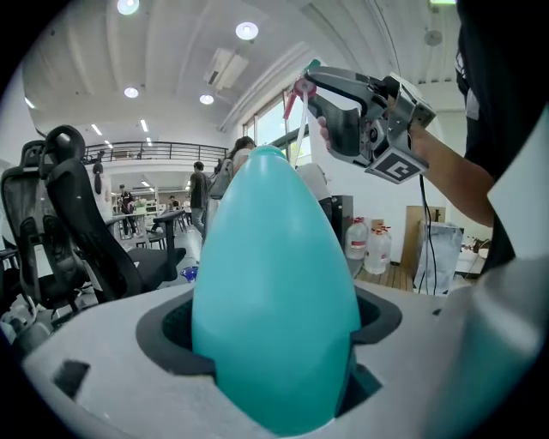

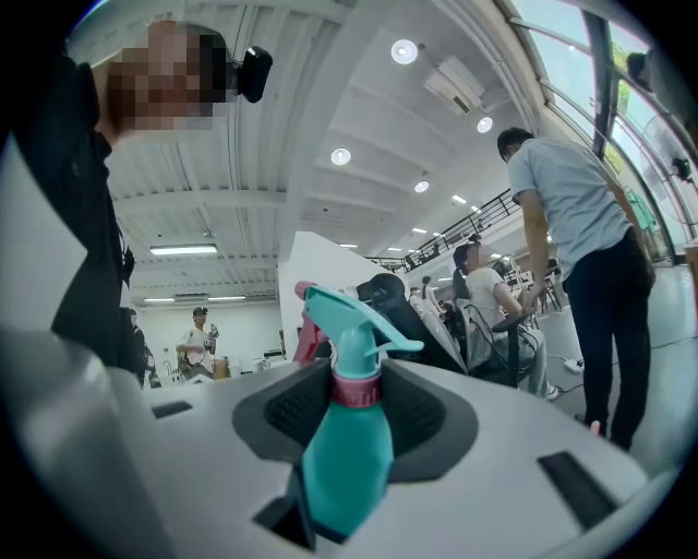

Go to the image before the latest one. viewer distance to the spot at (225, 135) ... 17.3 ft.
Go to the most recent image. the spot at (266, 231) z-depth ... 8.5 ft.
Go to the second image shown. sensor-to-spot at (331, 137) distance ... 12.0 ft.
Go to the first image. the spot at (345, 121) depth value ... 0.5 ft.
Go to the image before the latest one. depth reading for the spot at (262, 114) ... 13.2 ft.
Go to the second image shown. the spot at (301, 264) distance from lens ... 12.0 ft.
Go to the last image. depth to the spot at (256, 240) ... 9.2 ft.
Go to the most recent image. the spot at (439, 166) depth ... 16.0 ft.
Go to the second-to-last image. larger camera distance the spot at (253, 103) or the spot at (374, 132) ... The spot at (253, 103).
